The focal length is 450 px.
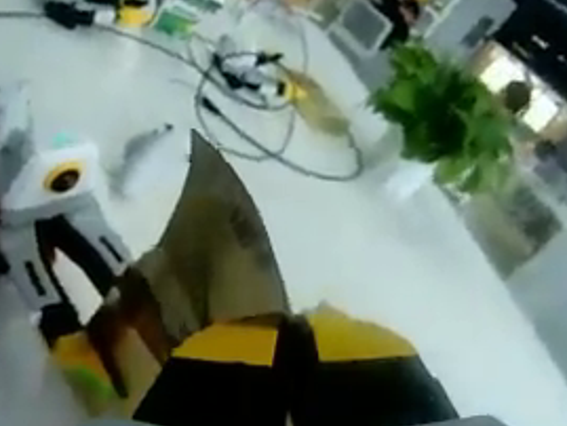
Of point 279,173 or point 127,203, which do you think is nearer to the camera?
point 127,203

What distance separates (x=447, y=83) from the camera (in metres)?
0.83

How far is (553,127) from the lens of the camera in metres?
4.50

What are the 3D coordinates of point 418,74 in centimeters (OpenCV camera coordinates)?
(27.2, -26.8, 83.6)

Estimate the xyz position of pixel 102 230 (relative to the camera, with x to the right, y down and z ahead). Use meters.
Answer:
(-0.132, 0.018, 0.311)

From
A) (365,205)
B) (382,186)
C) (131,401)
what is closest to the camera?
(131,401)

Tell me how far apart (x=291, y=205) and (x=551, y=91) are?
5.10m

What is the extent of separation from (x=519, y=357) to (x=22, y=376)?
87.7 cm

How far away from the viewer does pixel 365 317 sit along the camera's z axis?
0.61 meters

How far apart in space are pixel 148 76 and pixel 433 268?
63.4 centimetres

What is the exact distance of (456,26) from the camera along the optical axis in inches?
180.63

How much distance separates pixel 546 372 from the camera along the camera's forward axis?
83.4cm

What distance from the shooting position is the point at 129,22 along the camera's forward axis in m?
0.66

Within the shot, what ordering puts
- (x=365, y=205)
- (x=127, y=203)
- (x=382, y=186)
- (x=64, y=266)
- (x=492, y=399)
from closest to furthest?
(x=64, y=266) < (x=127, y=203) < (x=492, y=399) < (x=365, y=205) < (x=382, y=186)

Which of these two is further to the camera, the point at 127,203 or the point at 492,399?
the point at 492,399

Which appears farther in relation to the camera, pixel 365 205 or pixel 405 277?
pixel 365 205

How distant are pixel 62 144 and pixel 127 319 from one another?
0.11 m

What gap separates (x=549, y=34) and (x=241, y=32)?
15.891ft

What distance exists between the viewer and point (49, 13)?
576mm

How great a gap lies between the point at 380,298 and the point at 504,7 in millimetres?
4992

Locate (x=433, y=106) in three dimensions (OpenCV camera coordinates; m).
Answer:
(0.293, -0.199, 0.823)

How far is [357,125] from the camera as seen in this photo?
3.855 ft

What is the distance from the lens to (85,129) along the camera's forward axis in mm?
496
